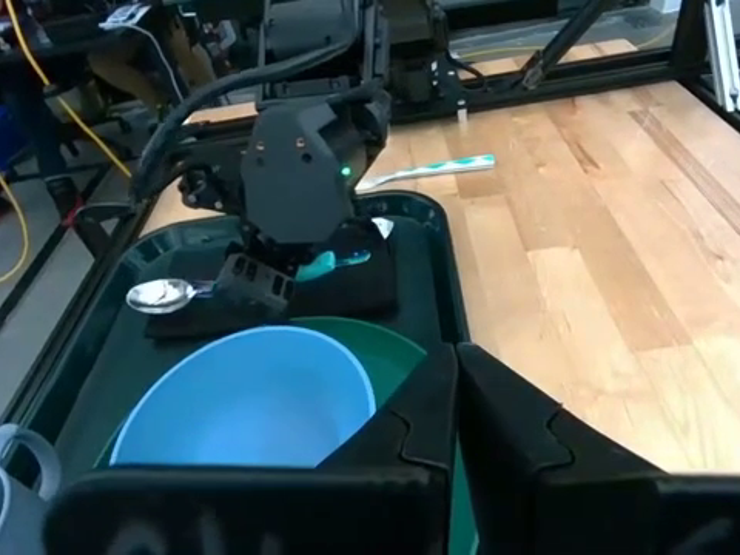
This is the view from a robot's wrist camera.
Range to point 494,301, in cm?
43.9 centimetres
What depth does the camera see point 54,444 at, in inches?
15.8 inches
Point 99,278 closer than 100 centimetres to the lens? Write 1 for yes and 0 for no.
1
